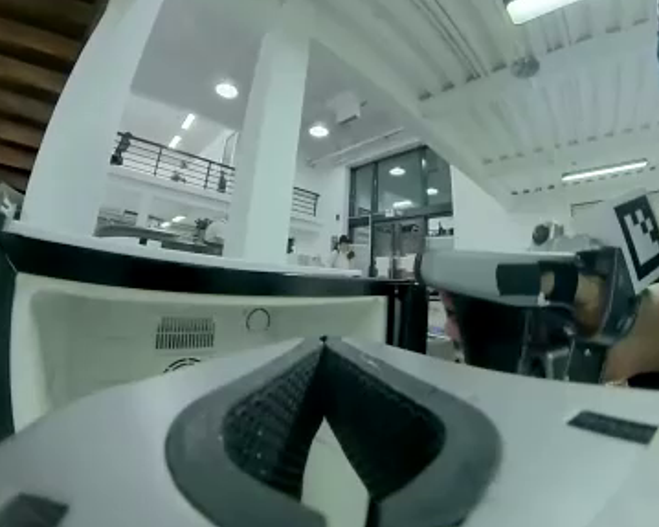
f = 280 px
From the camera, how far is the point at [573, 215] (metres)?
approximately 3.97 meters
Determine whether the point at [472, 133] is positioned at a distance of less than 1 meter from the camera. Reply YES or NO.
NO
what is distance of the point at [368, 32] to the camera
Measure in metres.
approximately 1.51 meters
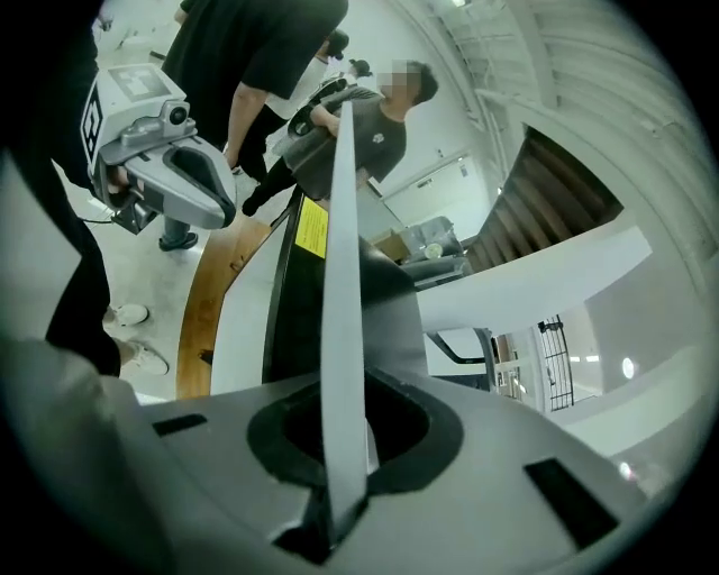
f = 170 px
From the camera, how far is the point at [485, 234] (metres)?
approximately 2.23 meters
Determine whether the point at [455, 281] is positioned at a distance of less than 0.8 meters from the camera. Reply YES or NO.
NO
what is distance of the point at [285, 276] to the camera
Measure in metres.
approximately 0.15 meters
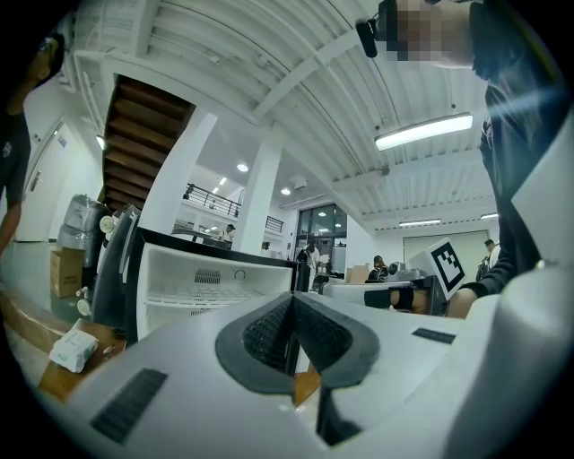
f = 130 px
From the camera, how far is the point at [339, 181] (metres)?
approximately 2.49 meters
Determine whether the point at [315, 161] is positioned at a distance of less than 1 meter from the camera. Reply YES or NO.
NO
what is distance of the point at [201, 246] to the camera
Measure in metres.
approximately 0.24 meters
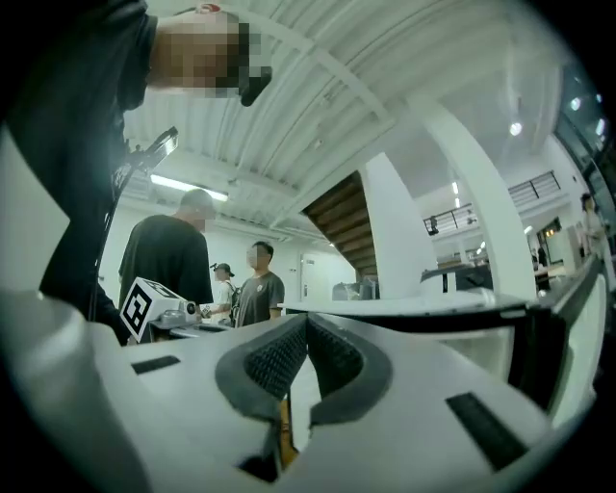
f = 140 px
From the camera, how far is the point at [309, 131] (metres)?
approximately 1.40 meters
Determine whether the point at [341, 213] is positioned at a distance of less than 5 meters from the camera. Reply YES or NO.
YES
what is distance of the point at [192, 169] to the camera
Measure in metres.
approximately 1.75 meters
